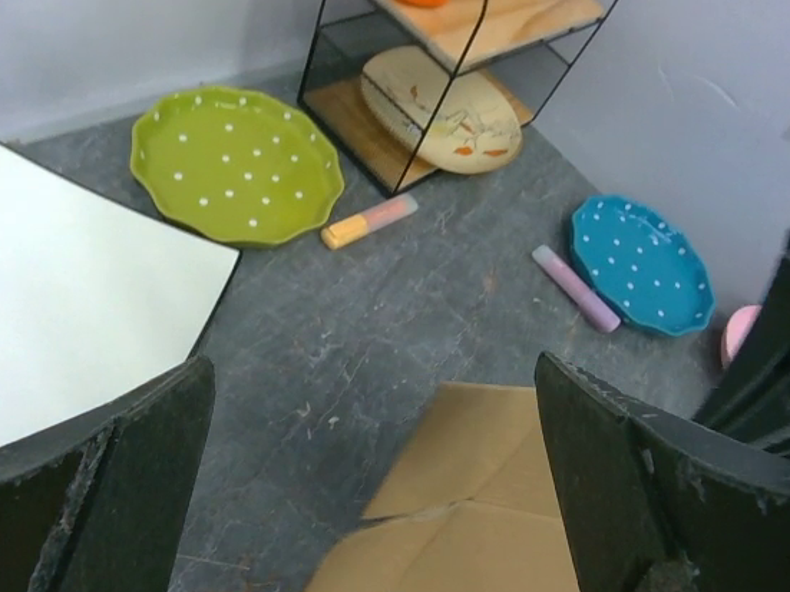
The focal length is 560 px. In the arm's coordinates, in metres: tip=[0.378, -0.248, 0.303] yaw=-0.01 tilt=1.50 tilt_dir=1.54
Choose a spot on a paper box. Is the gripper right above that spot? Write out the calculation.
Paper box: at (488, 508)
Spot straight below the gripper: (243, 560)
Offset right in the image ≈ 0.068 m
Offset up in the image ≈ -0.015 m (measured parallel to the ground, though from here the point appears above the landing spot)
Image right, in the arm's axes = (cos(yaw), sin(yaw)) = (cos(-0.01), sin(-0.01)) = (1.000, -0.010)
Image up, in the arm's axes = (-sin(yaw), cos(yaw)) = (0.010, 1.000)
Move = offset right * image right + offset up * image up = 0.068 * (1.000, -0.010) + (-0.015) * (0.010, 1.000) = (0.068, -0.016) m
New position = tip + move = (0.378, -0.248) + (0.068, -0.016) = (0.446, -0.264) m
Distance to move = sqrt(0.068^2 + (-0.016)^2) = 0.070 m
Lined up (within 0.02 m)? 0.070 >= 0.02, so no
